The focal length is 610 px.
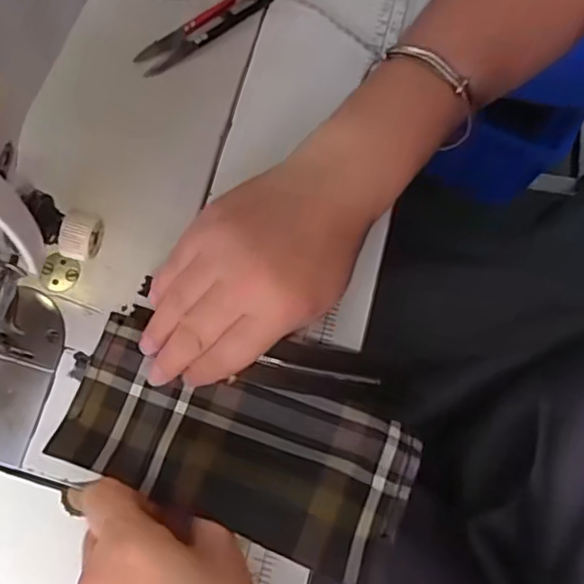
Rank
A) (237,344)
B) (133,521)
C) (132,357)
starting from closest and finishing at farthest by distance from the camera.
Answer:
(133,521) < (237,344) < (132,357)

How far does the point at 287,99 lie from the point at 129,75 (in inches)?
4.26

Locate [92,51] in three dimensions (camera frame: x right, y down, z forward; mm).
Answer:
(-143, -166, 409)

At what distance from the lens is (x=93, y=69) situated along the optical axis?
1.338 ft

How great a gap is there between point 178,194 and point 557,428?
0.258 meters

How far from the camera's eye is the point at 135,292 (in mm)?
351

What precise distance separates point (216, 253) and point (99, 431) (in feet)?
0.396

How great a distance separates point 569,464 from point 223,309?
0.652 ft

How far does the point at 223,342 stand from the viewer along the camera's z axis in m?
0.301

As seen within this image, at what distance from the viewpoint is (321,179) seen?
1.021 feet

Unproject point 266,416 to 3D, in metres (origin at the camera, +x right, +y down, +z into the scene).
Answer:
(-0.018, 0.069, 0.335)

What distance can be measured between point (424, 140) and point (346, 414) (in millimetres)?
149

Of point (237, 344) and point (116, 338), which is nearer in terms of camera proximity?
point (237, 344)

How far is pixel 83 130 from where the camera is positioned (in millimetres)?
399

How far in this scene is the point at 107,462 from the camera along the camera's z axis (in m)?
0.314

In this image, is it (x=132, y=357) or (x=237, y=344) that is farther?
(x=132, y=357)

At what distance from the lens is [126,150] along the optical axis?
39.0cm

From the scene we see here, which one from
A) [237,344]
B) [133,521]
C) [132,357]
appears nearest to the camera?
[133,521]

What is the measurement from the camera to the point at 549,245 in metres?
1.105

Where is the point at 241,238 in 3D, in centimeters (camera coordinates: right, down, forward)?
(-2.8, -2.5, 29.2)

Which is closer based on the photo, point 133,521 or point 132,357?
point 133,521

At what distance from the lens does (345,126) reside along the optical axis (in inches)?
12.61

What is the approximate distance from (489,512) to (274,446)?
0.189m
